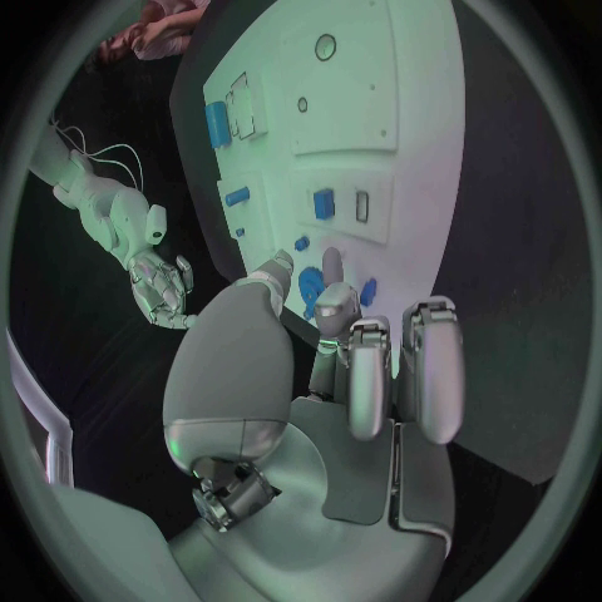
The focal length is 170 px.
The z-distance from the camera to point x=435, y=291 is fourteen centimetres.
The Euclidean distance from point x=265, y=221 to point x=345, y=163 measures fourteen centimetres.
In camera coordinates, point x=232, y=117 has a depth of eighteen centimetres.
The real-world distance between point x=232, y=117 and point x=272, y=128 is approximately eight centimetres.
